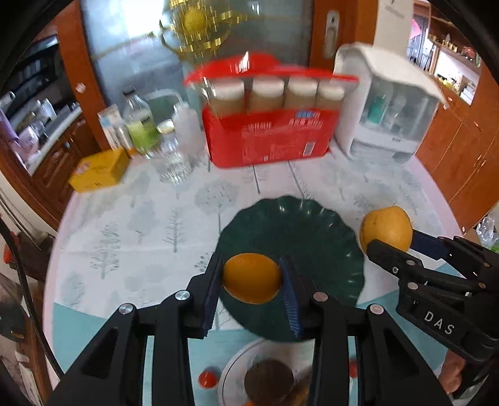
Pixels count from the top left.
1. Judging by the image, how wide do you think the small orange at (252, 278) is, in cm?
about 3.4 cm
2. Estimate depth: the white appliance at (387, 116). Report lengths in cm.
about 32.7 cm
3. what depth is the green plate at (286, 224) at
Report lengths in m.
about 0.327 m
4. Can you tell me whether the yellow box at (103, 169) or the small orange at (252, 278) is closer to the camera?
the small orange
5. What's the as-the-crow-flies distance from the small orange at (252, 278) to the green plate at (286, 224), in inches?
about 9.3 in
